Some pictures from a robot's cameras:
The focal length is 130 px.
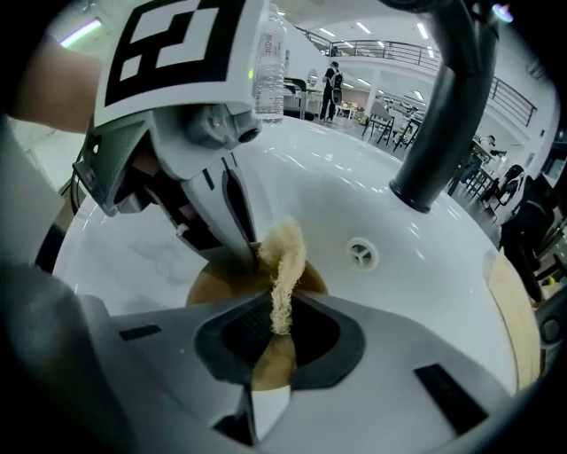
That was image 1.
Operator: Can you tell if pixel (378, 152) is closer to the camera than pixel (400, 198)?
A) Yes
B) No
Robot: B
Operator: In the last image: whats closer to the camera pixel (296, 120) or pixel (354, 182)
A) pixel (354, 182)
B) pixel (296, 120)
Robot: A
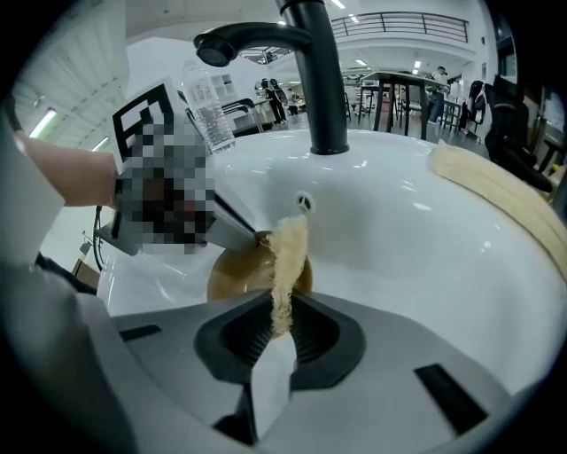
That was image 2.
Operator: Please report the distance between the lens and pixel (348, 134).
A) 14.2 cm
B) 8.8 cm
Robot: A
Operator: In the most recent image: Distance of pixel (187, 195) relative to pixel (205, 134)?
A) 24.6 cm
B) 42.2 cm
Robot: A
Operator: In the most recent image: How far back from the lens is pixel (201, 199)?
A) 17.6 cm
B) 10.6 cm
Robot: B
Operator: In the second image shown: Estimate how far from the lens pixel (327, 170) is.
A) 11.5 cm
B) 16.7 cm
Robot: A
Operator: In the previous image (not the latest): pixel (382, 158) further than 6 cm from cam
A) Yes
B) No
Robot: A
